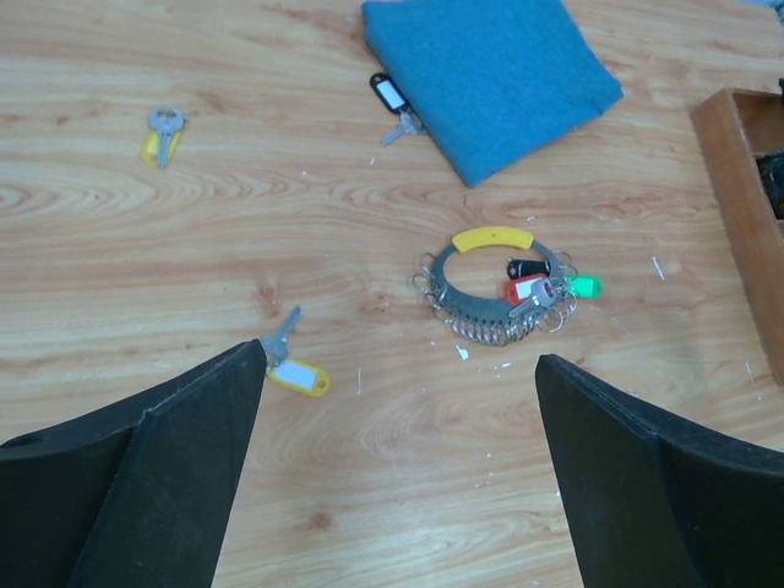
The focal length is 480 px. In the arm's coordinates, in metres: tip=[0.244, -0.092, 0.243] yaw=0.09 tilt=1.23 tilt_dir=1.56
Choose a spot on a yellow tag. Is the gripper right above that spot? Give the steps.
Yellow tag: at (295, 374)
Going straight down, the gripper lands at: (311, 421)
Error right in the image ≈ -0.015 m
Error up in the image ≈ 0.034 m
Image right, in the arm's axes = (cos(yaw), sin(yaw)) = (cos(0.09), sin(0.09)) = (0.996, 0.090)
Image up, in the arm's axes = (-sin(yaw), cos(yaw)) = (-0.090, 0.996)
Move = error right * image right + error up * image up = -0.015 * (0.996, 0.090) + 0.034 * (-0.090, 0.996) = (-0.018, 0.033) m
Target = tip + move = (0.244, -0.092) + (-0.018, 0.033) = (0.226, -0.059) m
Distance to move = sqrt((-0.018)^2 + 0.033^2) = 0.038 m
Lined up (within 0.02 m)? 0.038 >= 0.02, so no
